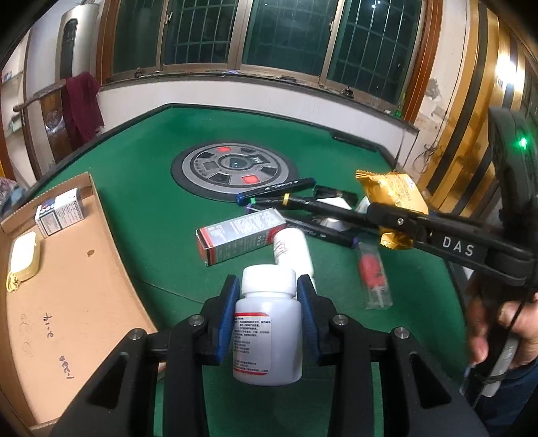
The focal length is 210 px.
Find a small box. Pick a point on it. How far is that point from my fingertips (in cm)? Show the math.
Where the fingertips would meet: pixel (268, 280), depth: about 13.1 cm
Small box: pixel (225, 240), depth: about 19.3 cm
Ahead = object depth - fingertip depth = 19.3 - 13.1 = 6.2 cm
Right of the fingertips: about -4.1 cm
Down from the fingertips: about -2.2 cm
Straight-line distance = sqrt(ahead^2 + right^2 + down^2) = sqrt(6.2^2 + (-4.1)^2 + (-2.2)^2) = 7.8 cm
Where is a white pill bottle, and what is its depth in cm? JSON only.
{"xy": [268, 328], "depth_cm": 8.5}
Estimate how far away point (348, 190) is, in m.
0.367
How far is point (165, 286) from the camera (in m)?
0.174
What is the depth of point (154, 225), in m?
0.226
